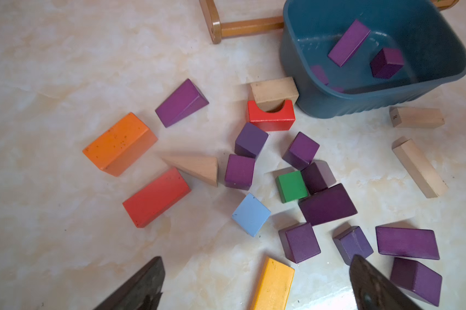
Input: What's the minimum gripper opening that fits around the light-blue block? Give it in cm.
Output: 3.0cm
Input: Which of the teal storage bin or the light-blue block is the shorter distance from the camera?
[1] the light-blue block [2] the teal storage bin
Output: 1
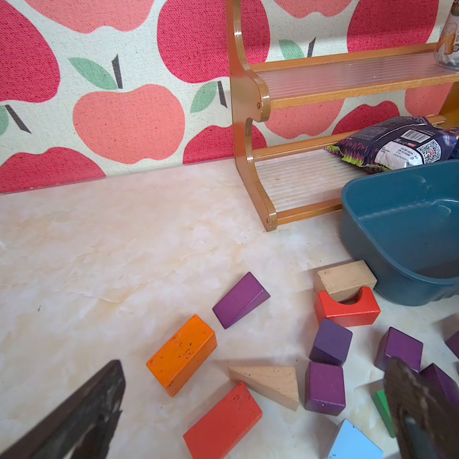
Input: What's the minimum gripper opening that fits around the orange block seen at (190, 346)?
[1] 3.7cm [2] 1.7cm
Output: 1
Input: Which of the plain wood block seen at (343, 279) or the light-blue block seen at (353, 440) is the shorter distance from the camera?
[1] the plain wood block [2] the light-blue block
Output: 2
